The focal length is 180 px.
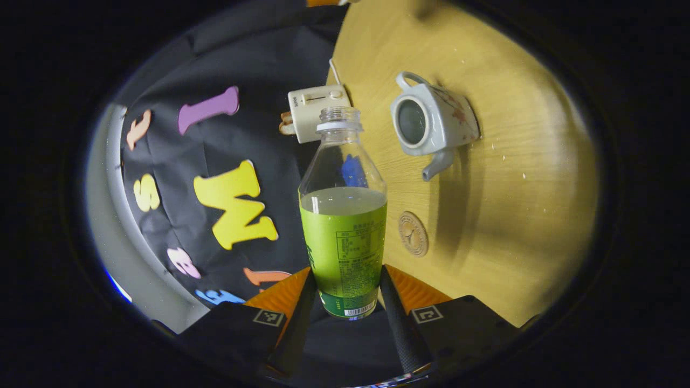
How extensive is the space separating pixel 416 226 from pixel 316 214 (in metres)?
0.23

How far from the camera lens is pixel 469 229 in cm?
15.8

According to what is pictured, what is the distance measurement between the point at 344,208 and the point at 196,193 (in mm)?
753

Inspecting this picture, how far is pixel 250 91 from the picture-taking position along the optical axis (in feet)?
1.61

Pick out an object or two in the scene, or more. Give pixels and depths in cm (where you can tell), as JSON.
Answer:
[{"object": "round coaster", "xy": [412, 233], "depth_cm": 29.4}, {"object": "open teapot", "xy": [429, 124]}]

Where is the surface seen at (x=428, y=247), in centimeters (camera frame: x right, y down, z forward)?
(13.9, 9.5, 25.4)

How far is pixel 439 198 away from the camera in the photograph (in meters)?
0.20

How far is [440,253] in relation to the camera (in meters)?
0.22

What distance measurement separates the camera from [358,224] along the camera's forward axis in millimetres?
94

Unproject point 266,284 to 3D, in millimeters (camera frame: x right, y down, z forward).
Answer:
(-368, 459, 648)

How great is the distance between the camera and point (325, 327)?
665mm

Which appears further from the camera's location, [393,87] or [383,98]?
[383,98]

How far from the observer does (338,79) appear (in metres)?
0.40

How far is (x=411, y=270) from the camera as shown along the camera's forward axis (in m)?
0.33

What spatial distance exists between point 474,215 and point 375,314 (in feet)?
2.84

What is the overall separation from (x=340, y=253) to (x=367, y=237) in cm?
2.0

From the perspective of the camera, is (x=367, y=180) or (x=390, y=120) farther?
(x=390, y=120)

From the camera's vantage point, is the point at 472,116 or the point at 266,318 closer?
the point at 266,318
